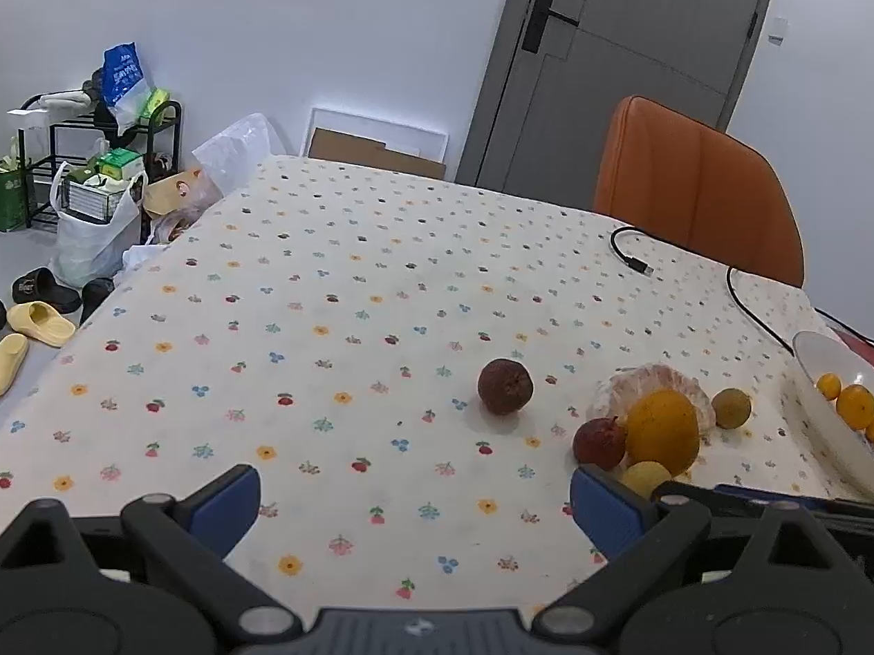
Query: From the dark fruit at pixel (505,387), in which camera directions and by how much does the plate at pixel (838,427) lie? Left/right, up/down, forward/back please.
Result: right 23.2 centimeters; down 3.3 centimeters; forward 1.7 centimeters
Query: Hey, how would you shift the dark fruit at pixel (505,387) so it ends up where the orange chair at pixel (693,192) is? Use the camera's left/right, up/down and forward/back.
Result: right 36.5 centimeters; up 24.8 centimeters; forward 42.7 centimeters
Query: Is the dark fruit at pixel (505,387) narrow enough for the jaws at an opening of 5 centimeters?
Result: yes
